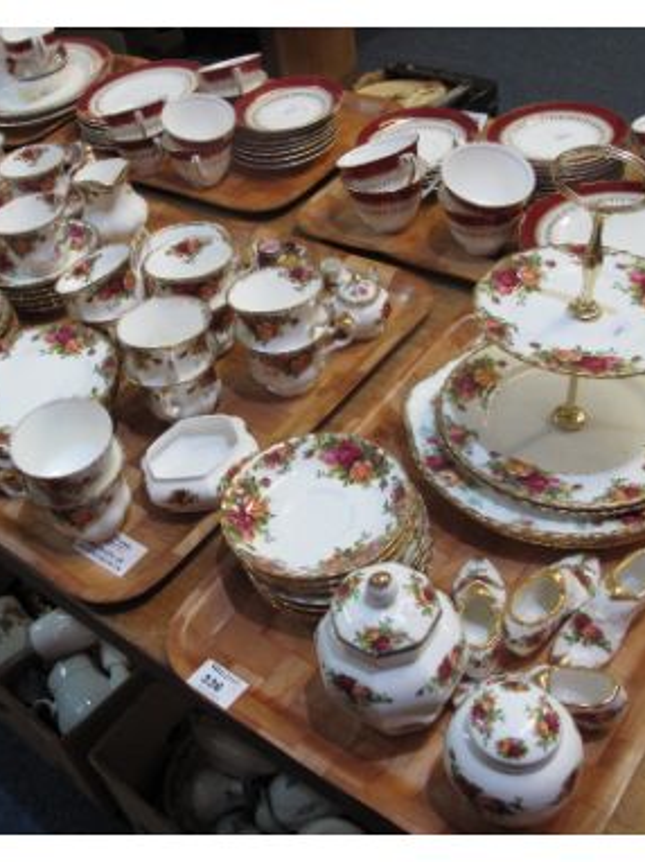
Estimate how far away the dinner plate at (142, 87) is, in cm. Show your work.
Edges: (87, 102), (197, 74)
True size ≈ 23.2 cm
Size in pixels = √((197 - 87)² + (102 - 74)²) = 114 px
Focal length ≈ 970 px
Depth = focal length × true size / size in pixels = 970 × 23.2 / 114 = 197.4 cm
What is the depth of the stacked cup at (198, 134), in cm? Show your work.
Edges: (198, 92), (198, 188)
True size ≈ 17.0 cm
Size in pixels = 188 - 92 = 96 px
Depth = focal length × true size / size in pixels = 970 × 17.0 / 96 = 171.8 cm
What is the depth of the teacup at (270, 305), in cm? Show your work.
Edges: (227, 302), (322, 302)
True size ≈ 12.4 cm
Size in pixels = 322 - 227 = 95 px
Depth = focal length × true size / size in pixels = 970 × 12.4 / 95 = 126.6 cm
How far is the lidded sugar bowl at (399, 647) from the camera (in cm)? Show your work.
Edges: (391, 561), (391, 735)
True size ≈ 15.8 cm
Size in pixels = 735 - 561 = 174 px
Depth = focal length × true size / size in pixels = 970 × 15.8 / 174 = 88.1 cm
